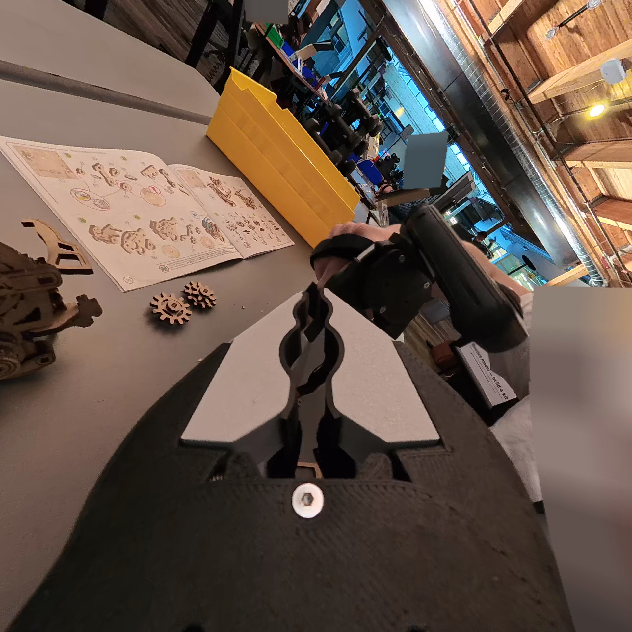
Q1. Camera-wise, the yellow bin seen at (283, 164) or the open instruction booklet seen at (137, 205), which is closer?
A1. the open instruction booklet

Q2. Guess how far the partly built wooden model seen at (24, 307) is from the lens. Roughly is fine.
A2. 11 centimeters

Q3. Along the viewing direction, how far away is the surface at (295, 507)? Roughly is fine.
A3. 5 centimeters

